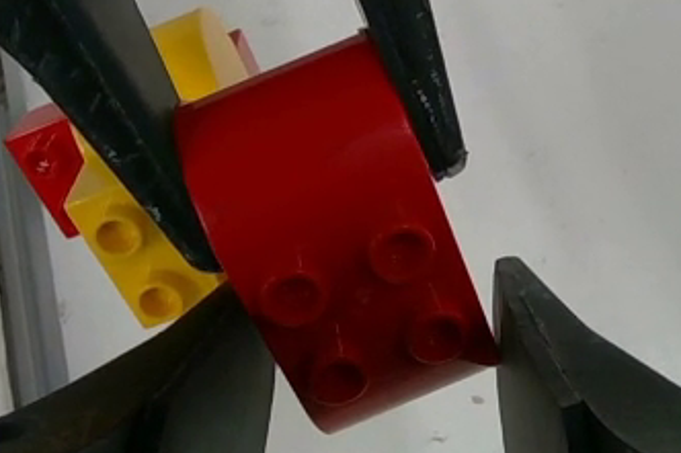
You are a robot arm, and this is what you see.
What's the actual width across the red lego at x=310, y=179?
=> 3.1cm
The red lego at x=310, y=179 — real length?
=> 5.5cm
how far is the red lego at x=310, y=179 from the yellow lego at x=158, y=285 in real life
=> 6.7cm
